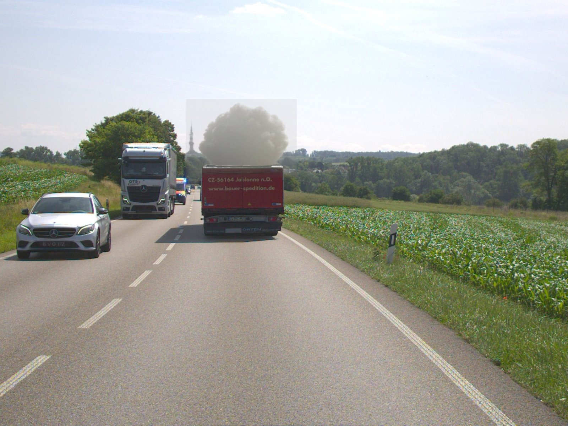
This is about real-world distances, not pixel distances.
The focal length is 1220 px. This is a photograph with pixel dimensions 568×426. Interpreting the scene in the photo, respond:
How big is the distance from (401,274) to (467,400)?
11.4 m

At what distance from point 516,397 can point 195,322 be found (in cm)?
567

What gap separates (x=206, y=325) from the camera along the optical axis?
13.6 m

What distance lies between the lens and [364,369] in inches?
407

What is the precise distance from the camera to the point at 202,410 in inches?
330

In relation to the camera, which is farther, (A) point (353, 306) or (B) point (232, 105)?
(B) point (232, 105)

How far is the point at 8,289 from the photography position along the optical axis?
60.4ft

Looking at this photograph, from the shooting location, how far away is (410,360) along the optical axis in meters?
11.1

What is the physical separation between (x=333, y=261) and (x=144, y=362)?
50.0 ft

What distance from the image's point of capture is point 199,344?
12.0 m

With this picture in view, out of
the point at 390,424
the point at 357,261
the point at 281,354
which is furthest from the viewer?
the point at 357,261

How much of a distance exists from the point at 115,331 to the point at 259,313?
2.27 metres

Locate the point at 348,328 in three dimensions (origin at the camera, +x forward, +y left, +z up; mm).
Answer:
(13544, -715, -1274)

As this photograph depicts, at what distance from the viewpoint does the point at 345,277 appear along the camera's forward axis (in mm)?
21350

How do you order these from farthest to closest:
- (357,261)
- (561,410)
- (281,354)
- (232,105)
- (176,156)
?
(176,156) → (232,105) → (357,261) → (281,354) → (561,410)

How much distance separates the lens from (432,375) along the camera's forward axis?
33.2 ft

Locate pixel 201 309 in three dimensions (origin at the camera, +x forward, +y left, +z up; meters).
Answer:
(15.58, 1.05, -1.22)

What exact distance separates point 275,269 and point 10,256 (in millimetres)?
7324

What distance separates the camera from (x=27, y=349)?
11.7 m

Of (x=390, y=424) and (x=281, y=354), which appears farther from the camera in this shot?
(x=281, y=354)

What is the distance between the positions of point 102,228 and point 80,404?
1930 centimetres

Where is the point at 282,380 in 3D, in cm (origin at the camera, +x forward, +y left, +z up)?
(980, 1, -134)

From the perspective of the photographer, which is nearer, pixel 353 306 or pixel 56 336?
pixel 56 336
